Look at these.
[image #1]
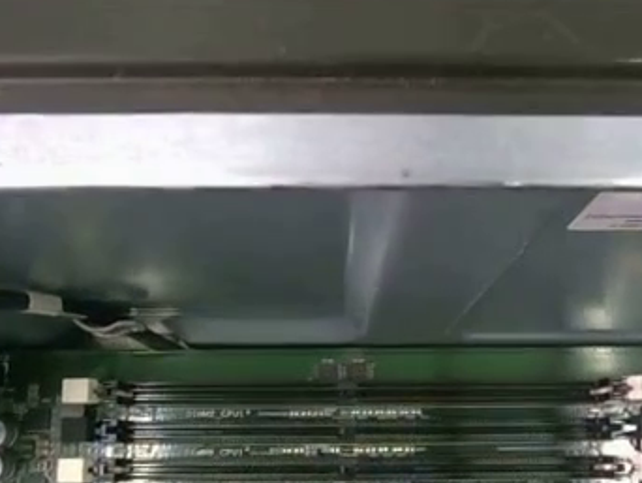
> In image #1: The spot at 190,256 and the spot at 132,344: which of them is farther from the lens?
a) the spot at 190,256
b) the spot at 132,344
b
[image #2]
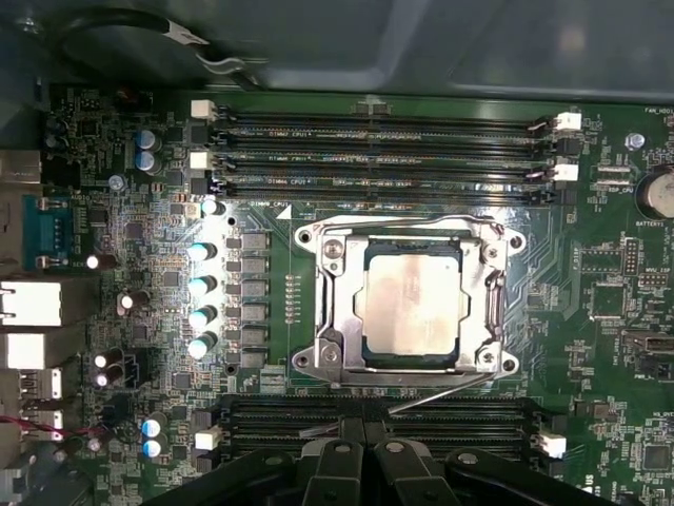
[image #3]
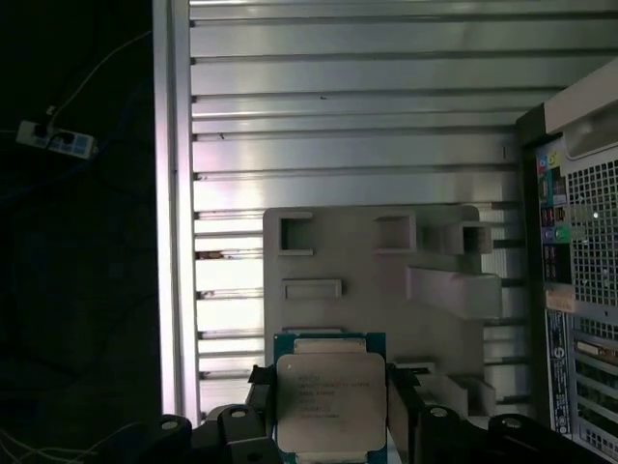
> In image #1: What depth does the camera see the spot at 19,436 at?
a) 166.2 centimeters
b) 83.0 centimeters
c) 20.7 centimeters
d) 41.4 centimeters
c
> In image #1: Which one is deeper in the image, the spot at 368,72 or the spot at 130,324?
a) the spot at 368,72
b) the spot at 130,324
b
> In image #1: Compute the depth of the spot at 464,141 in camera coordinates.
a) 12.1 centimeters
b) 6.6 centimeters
b
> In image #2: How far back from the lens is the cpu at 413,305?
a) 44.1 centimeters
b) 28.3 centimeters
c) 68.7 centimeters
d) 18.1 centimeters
d
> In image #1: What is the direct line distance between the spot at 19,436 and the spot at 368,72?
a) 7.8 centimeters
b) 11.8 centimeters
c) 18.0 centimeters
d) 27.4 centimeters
c
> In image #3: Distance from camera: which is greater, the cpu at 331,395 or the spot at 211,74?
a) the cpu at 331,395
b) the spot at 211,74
b
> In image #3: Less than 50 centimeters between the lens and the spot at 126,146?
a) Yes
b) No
b
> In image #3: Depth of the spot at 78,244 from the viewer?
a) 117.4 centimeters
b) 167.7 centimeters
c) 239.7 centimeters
a
